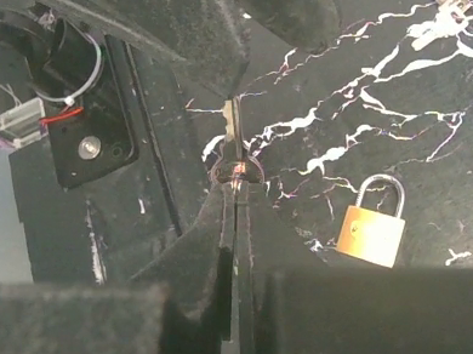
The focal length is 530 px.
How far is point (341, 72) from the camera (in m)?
0.385
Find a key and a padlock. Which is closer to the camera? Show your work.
Key: pixel (454, 3), depth ≈ 37.5 cm
Padlock: pixel (371, 229), depth ≈ 32.6 cm
Comparison: 32.6 < 37.5
Answer: padlock
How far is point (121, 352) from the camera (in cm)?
3.4
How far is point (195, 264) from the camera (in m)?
0.088
